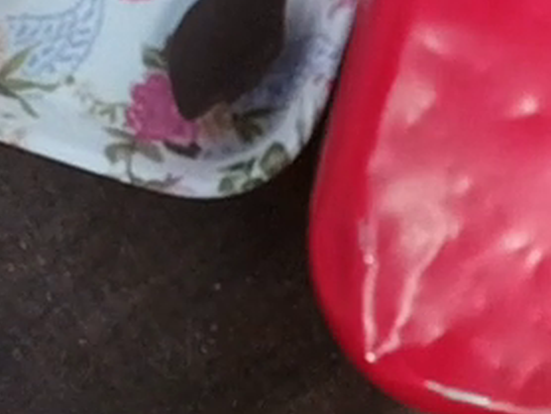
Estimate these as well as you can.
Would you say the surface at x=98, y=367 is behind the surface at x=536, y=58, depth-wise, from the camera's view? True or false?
true
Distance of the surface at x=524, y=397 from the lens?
7.4 cm
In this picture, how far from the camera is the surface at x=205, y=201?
13.9 cm
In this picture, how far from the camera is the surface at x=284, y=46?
13.3 cm
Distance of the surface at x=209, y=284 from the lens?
14.1 cm
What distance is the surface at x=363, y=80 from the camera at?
7.5 cm
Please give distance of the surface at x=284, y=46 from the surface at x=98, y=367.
8.1 cm
